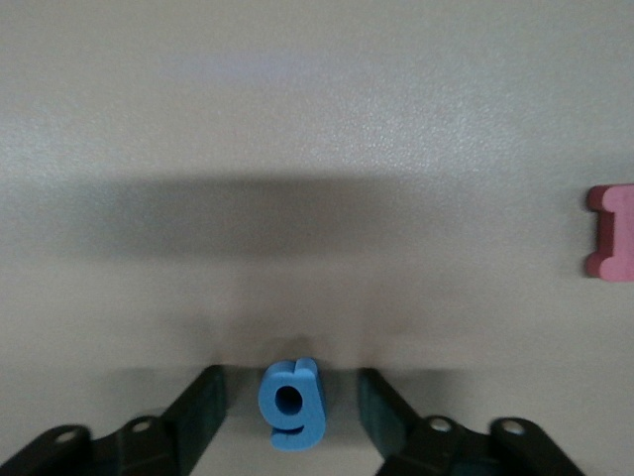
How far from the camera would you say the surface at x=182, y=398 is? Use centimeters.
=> Around 12.7 centimetres.
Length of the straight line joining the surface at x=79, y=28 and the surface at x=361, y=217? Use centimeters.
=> Around 11.3 centimetres.
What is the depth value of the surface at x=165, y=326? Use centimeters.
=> Around 14.1 centimetres.
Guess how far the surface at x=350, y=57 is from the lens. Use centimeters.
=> Around 12.3 centimetres.
